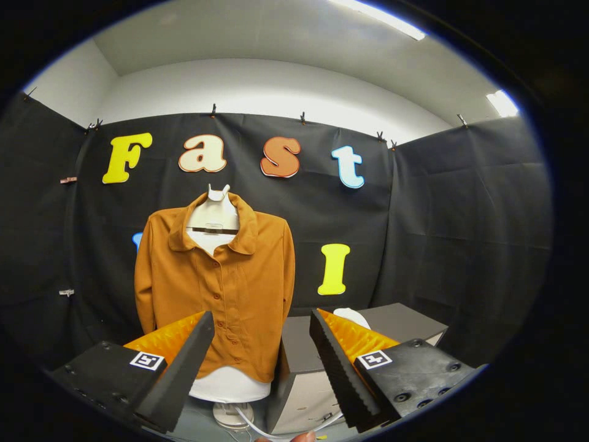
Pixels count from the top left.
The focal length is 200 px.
Estimate how far from the lens the white mannequin torso at (214, 216) is. [cm] Leave out the unit.
49.7

Find the distance between the shirt at (216, 282) and the camera. [cm] Leave out the unit.
45.5

Which lies at the greater depth: the surface at (211, 371) or the surface at (304, 89)?
surface at (304, 89)

how far apart the surface at (304, 89) and the white mannequin torso at (214, 216)
[cm] Leave out the unit.
119.0

Looking at this photo, is the surface at (216, 350) or the surface at (329, 91) farther from where the picture was taken?
surface at (329, 91)

